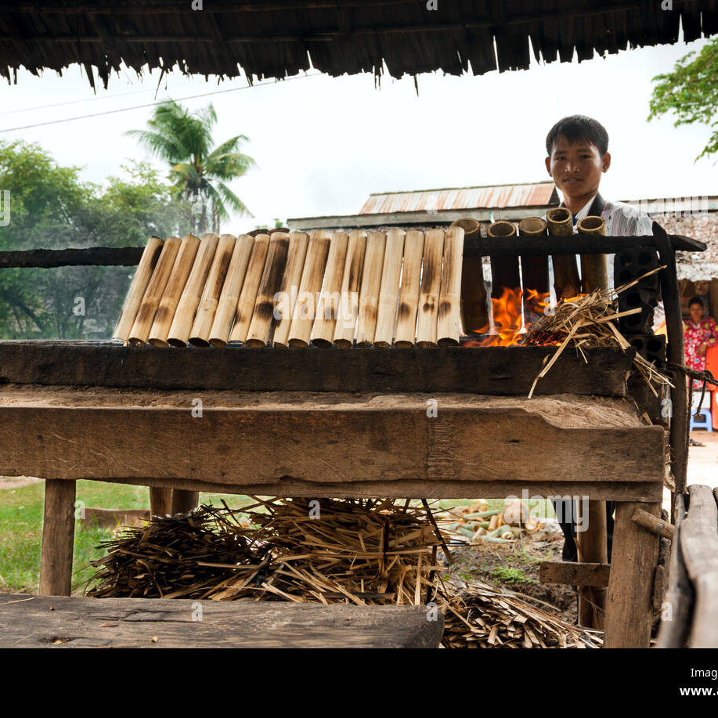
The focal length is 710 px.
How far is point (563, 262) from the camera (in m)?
2.926
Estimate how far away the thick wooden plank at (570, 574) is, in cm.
329.9
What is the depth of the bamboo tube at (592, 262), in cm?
292.8
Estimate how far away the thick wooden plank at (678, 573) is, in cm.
122.3
